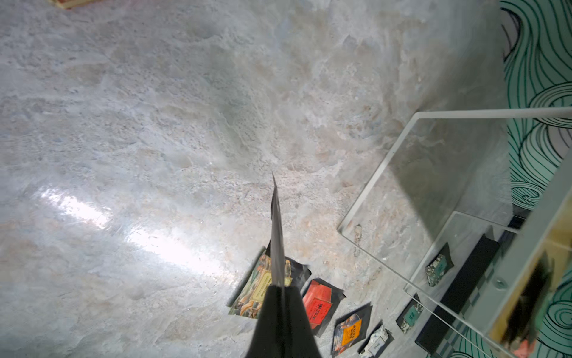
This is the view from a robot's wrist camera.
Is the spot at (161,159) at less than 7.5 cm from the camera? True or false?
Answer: False
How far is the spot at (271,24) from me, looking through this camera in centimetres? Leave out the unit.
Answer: 17.7
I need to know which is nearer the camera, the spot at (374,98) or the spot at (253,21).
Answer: spot at (253,21)
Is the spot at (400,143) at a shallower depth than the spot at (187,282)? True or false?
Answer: False
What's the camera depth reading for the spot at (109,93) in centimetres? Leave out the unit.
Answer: 14.2
